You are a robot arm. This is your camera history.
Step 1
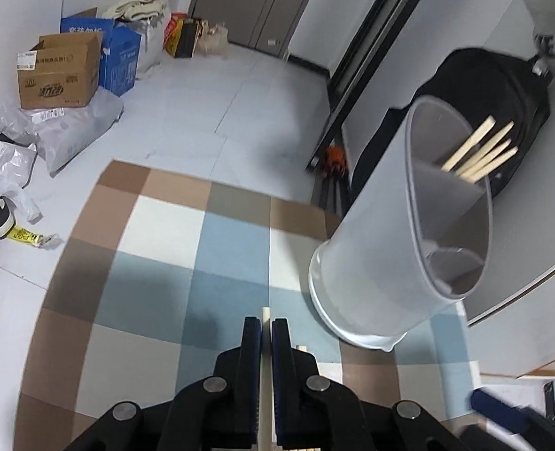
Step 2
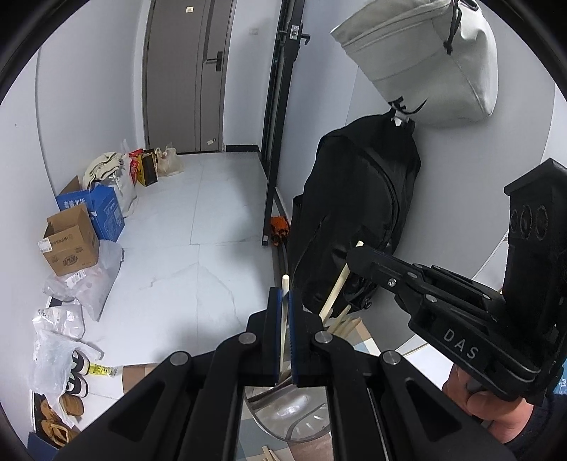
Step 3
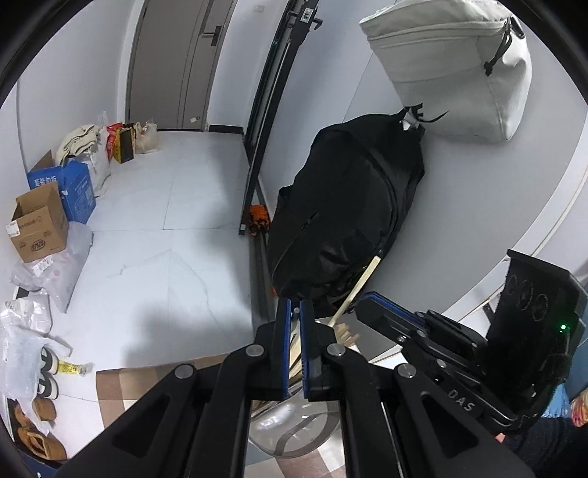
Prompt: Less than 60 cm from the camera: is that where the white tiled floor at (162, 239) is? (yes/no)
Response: No.

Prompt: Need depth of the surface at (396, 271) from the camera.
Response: 41.1 cm.

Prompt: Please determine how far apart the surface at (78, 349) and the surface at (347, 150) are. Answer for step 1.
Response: 121.9 cm.

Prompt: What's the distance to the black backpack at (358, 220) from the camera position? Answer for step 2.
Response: 32.9 cm.

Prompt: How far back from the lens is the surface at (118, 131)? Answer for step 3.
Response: 101.6 cm.

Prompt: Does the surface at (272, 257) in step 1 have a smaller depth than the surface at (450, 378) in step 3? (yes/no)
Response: No.

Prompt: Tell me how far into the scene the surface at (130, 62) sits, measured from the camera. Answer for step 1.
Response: 94.4 cm.

